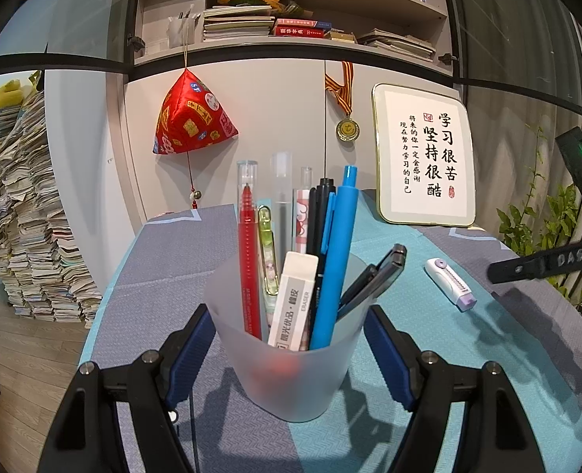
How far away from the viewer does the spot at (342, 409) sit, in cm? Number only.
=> 12.6
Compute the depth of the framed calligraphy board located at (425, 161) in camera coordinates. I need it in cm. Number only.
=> 33.4
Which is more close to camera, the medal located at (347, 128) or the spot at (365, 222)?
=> spot at (365, 222)
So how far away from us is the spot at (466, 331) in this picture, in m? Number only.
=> 0.167
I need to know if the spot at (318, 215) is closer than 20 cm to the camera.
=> yes
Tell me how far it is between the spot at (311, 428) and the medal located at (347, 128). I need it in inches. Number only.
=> 25.1
